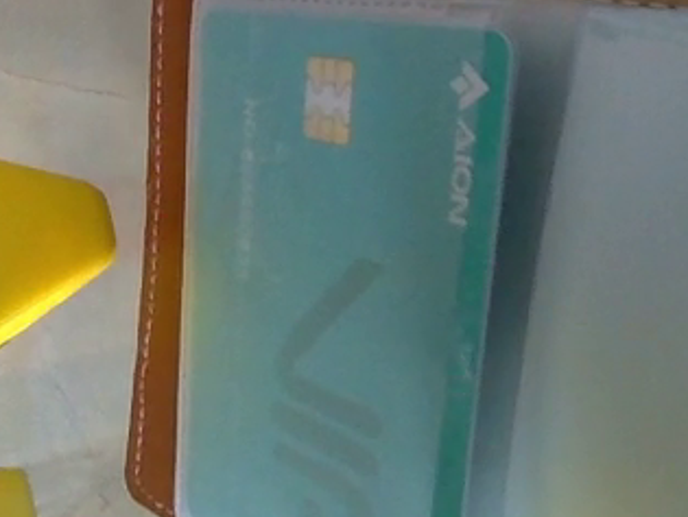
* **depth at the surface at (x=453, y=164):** 3.8 inches.
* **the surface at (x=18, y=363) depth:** 10.4 inches.
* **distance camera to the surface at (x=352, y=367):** 4.5 inches.
